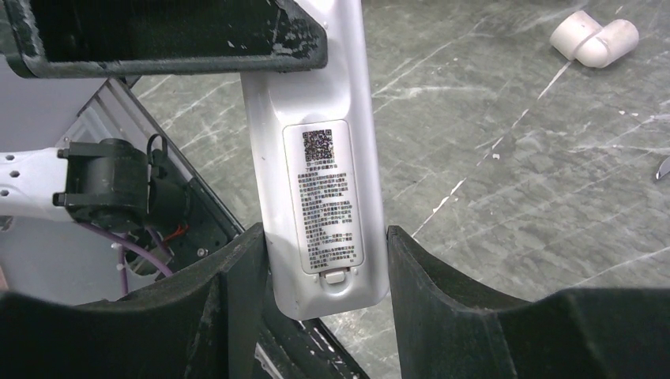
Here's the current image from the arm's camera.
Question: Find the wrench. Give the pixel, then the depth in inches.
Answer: I don't see the wrench anywhere in the frame.

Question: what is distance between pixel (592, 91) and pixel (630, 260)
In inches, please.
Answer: Around 6.6 inches.

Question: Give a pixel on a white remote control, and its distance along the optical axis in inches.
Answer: (316, 103), 4.8 inches

